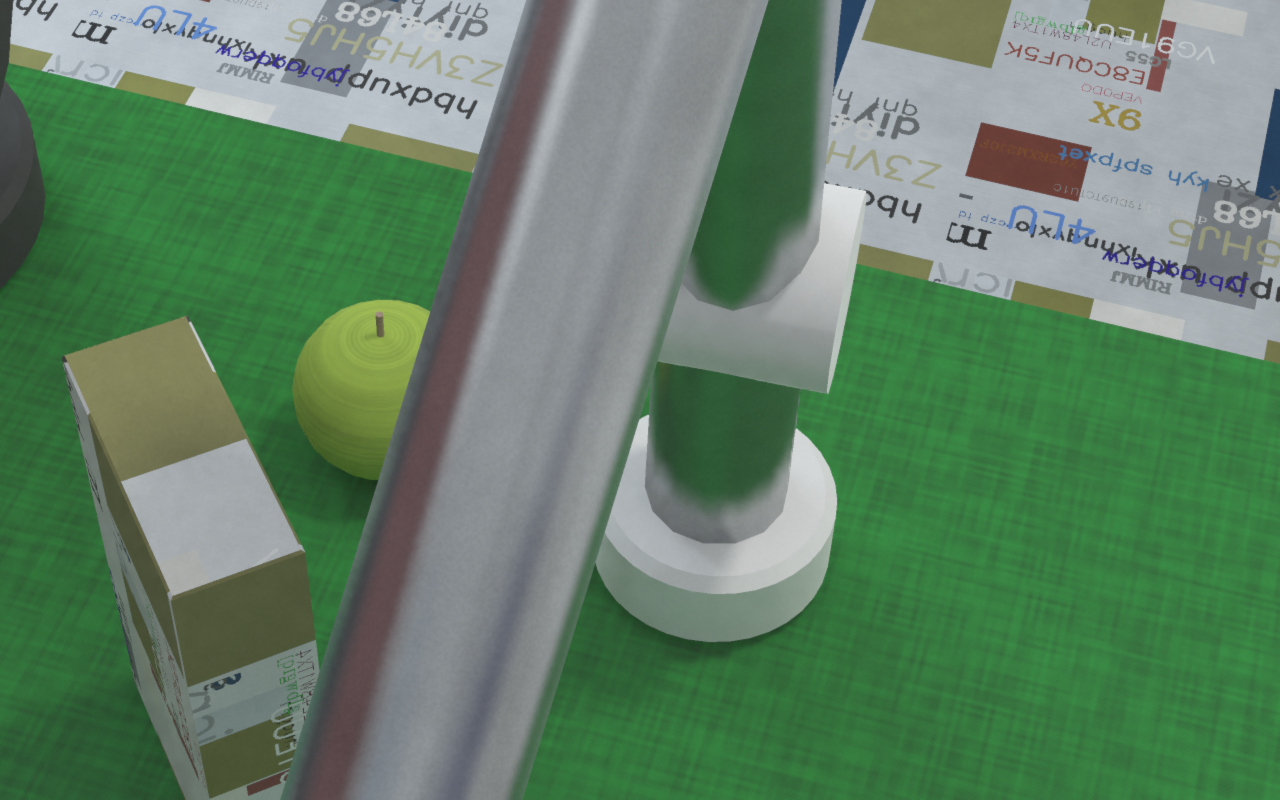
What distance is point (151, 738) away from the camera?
0.77 meters

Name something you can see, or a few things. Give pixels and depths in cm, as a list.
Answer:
- box [197, 562]: 62.0 cm

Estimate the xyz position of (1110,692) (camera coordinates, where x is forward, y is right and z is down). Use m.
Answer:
(0.796, 0.153, 0.095)

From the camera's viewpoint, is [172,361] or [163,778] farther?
[163,778]

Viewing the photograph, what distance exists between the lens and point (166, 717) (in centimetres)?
72.5

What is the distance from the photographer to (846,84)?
1.90 meters

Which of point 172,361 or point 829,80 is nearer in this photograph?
point 829,80

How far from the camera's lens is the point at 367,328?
810 mm

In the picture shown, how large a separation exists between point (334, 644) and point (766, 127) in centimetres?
19.6

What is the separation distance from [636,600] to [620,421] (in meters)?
0.33

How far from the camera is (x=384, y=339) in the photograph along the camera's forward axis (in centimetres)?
80.7

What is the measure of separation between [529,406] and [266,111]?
56.25 inches

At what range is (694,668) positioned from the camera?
0.80m

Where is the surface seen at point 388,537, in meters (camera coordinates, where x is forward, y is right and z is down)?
(0.473, -0.048, 0.026)

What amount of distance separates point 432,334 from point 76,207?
18.69 inches

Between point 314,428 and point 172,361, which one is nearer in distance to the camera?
point 172,361

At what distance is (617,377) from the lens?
1.552ft

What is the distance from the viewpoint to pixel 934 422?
866 mm
